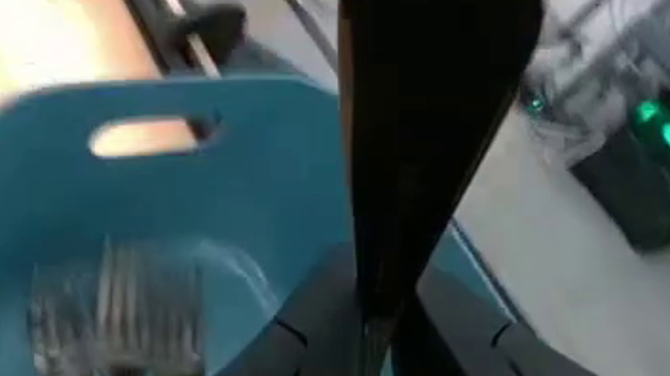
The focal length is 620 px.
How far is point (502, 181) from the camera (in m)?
2.14
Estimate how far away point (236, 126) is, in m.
0.28
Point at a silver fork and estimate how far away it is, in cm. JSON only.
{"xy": [179, 363], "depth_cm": 28.5}
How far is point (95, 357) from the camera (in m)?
0.27
